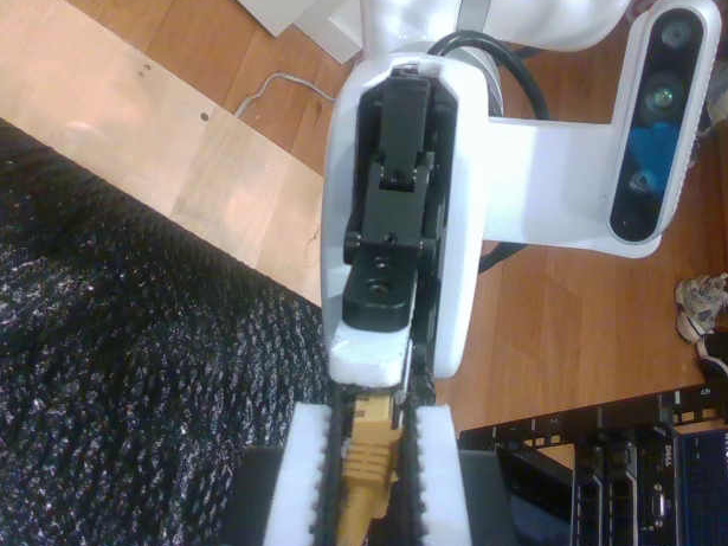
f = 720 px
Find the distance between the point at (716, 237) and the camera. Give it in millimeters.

about 3406 millimeters

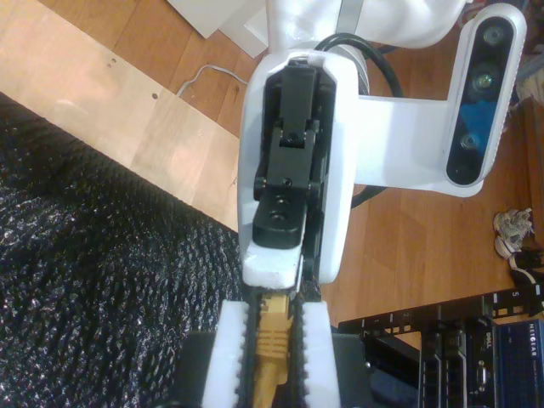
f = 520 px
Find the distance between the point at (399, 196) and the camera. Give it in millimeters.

about 2419 millimeters

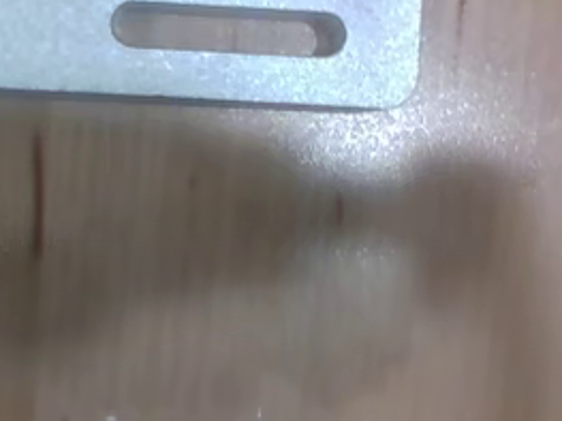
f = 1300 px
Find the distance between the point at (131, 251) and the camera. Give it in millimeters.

about 192 millimeters

